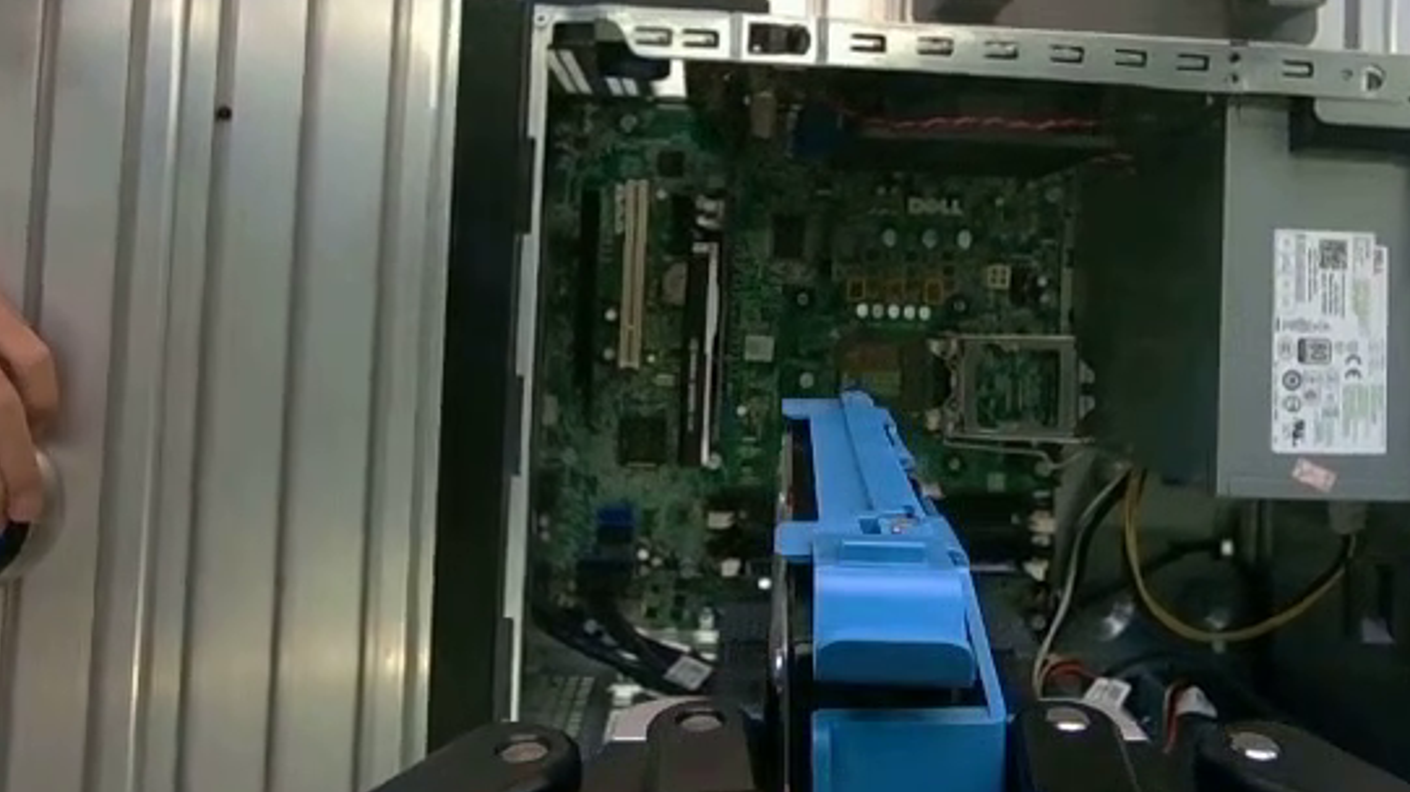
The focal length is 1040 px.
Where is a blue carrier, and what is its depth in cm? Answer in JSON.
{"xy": [882, 618], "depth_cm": 12.8}
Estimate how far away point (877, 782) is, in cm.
12.1
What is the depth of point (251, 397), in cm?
48.0
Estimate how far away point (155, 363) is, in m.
0.477
